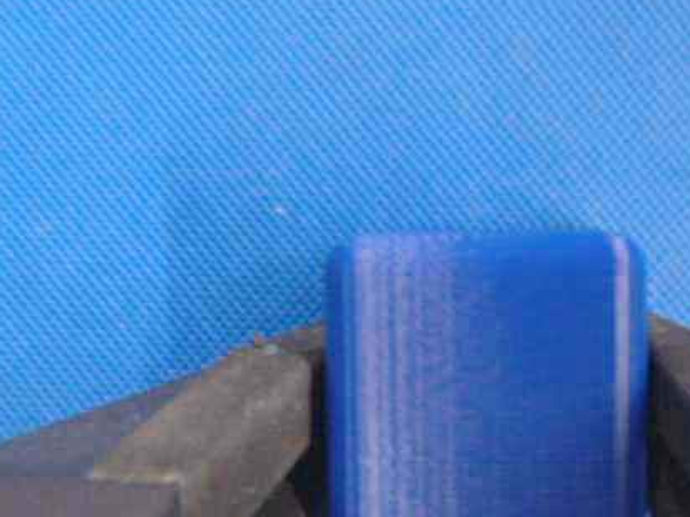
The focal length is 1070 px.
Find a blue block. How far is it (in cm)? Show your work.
Location: (486, 397)
Edge pixels: (326, 402), (646, 397)
Size in pixels = sqrt((646 - 326)**2 + (402 - 397)**2) = 320 px
Real size ~ 3.9 cm
Depth = focal length * real size / size in pixels = 1070 * 3.9 / 320 = 13.0 cm
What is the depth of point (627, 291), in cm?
12.9
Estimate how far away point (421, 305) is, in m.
0.13
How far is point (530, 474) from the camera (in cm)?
12.9
